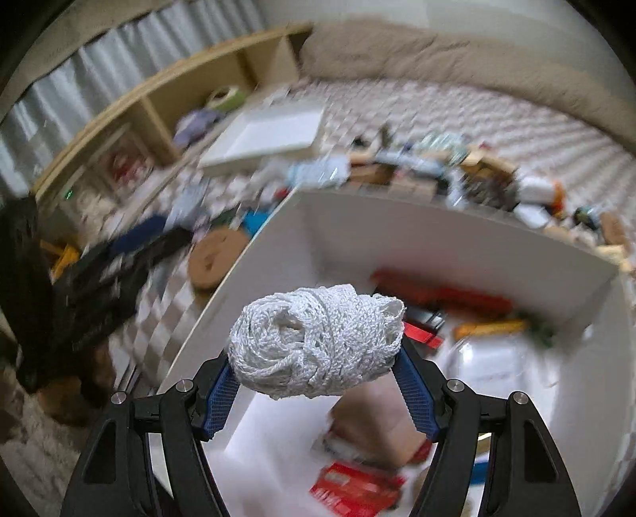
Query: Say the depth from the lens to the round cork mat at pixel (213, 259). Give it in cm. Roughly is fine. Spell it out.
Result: twenty-nine centimetres
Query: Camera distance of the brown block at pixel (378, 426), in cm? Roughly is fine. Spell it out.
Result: fifteen centimetres
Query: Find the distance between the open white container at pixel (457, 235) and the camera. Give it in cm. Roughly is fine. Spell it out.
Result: sixteen centimetres
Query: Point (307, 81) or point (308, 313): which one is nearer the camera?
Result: point (308, 313)
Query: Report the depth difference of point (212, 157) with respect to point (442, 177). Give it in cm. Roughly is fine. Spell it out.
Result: twenty-two centimetres
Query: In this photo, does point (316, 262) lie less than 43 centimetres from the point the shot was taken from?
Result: yes
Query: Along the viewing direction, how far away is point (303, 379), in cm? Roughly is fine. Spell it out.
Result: eight centimetres
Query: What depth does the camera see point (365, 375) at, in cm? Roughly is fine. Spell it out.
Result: nine centimetres
